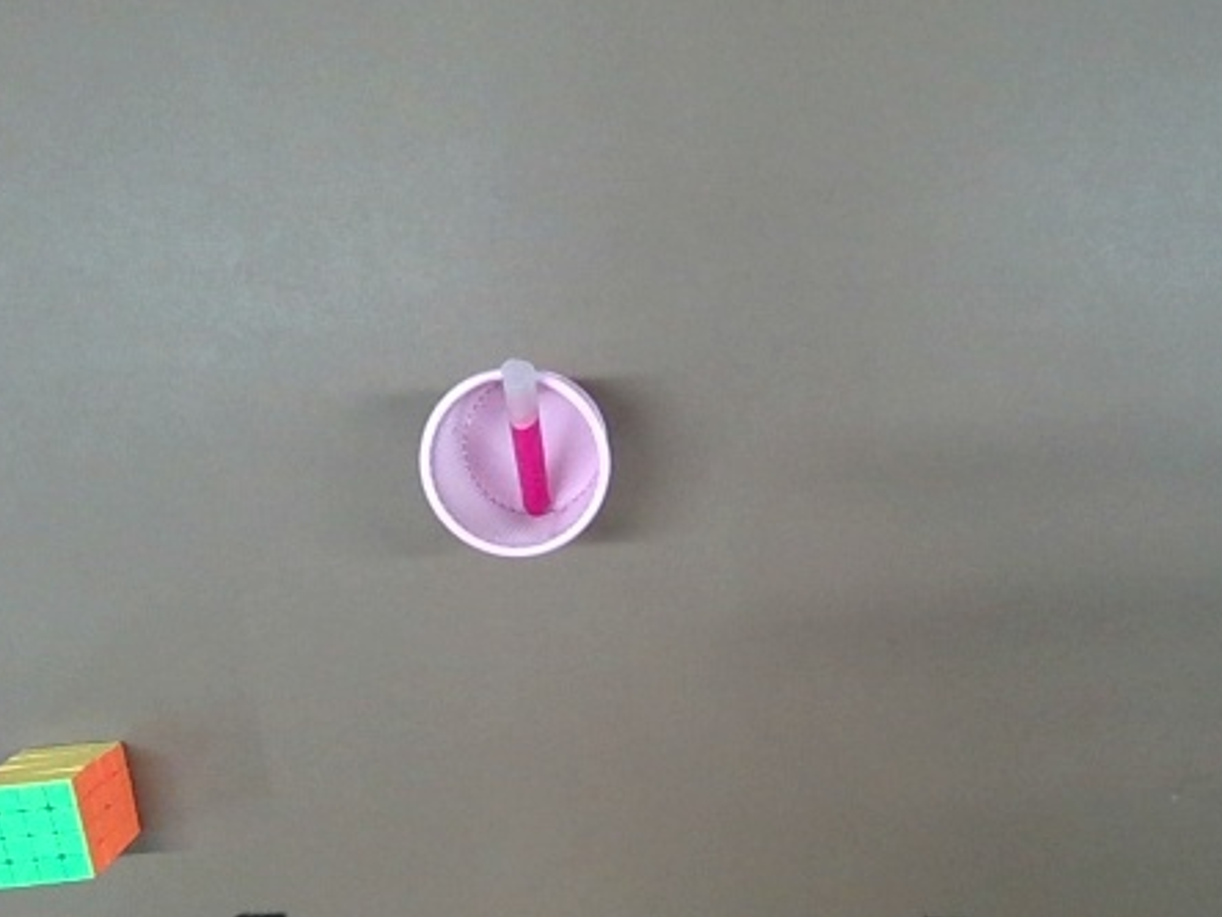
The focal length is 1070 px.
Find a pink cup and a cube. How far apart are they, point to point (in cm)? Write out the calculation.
Pink cup: at (466, 441), depth ≈ 58.4 cm
Cube: at (50, 816), depth ≈ 57.5 cm
Difference in the image plane ≈ 30.4 cm
Depth difference = 58.4 - 57.5 = 0.9 cm
Distance = √(difference in the image plane² + depth difference²) = √(30.4² + 0.9²) = 30.4 cm
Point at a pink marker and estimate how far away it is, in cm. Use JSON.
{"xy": [516, 373], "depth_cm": 48.3}
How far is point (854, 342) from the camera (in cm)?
59.4
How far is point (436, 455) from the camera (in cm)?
52.1
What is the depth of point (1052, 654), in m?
0.637
